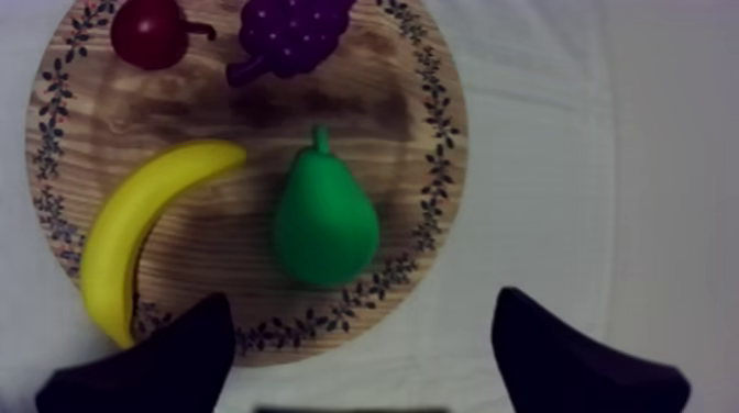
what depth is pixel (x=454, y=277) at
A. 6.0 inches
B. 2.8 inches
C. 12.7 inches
C
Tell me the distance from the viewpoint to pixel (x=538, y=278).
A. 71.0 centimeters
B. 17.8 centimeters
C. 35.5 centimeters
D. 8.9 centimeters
C
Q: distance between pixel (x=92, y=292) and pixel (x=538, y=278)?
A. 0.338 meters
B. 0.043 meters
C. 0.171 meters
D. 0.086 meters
A
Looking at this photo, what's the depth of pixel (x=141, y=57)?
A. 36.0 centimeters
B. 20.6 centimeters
B
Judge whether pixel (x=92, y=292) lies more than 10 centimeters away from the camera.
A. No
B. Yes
B
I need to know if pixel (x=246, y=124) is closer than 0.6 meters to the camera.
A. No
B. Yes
B
